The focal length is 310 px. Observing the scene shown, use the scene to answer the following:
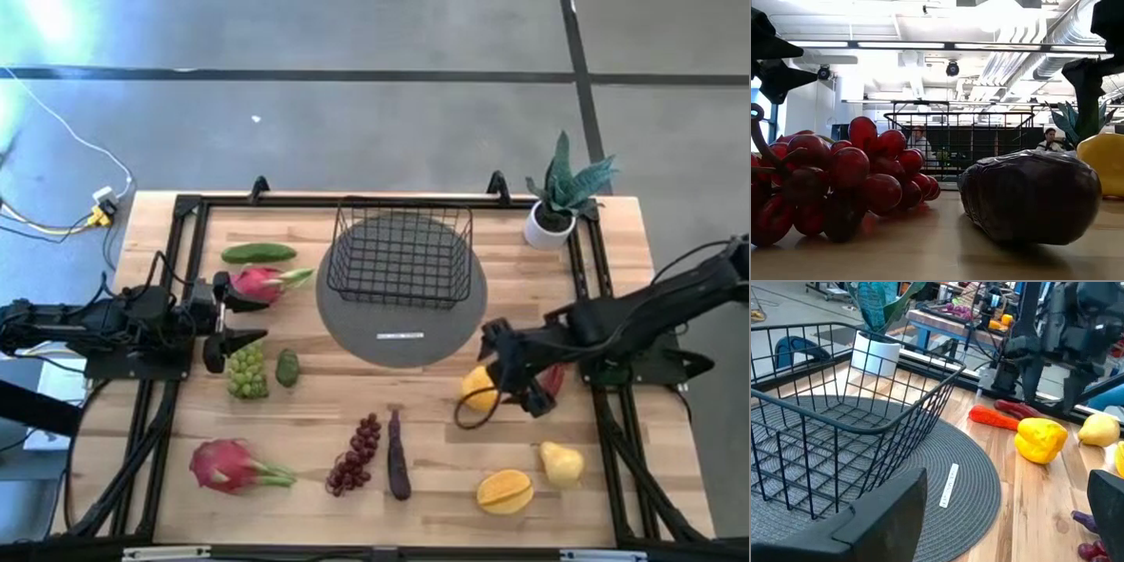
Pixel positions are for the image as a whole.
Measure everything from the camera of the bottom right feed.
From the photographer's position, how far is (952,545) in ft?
1.006

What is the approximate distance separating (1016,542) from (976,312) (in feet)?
5.665

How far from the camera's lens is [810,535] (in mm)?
65

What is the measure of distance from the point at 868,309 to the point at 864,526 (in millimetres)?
636

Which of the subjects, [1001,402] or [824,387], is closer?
[824,387]

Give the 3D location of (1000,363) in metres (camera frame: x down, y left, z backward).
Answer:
(-0.137, -0.150, -0.713)

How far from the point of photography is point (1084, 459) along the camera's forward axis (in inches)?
21.24

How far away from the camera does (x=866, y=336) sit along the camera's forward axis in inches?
27.56

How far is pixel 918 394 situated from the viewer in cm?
65.7

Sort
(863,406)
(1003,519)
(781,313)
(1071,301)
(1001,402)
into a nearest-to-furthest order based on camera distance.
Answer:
(1003,519) → (1071,301) → (863,406) → (1001,402) → (781,313)

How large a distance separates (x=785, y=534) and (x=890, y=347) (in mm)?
467

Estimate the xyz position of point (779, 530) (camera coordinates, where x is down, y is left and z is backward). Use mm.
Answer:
(95, 136, -290)

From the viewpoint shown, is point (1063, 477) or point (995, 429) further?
point (995, 429)

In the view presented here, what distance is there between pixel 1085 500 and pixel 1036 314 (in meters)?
0.409

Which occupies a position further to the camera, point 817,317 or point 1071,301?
point 817,317

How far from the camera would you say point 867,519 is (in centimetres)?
7.1

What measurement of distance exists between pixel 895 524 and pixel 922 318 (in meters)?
1.718

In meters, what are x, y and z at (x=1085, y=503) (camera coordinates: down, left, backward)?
(0.118, -0.214, -0.416)

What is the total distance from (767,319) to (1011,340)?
376.3cm

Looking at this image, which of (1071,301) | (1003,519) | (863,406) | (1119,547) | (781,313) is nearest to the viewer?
(1119,547)

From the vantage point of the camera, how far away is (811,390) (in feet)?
1.718

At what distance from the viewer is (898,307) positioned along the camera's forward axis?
2.126ft

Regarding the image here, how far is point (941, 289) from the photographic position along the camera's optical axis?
516.0 centimetres
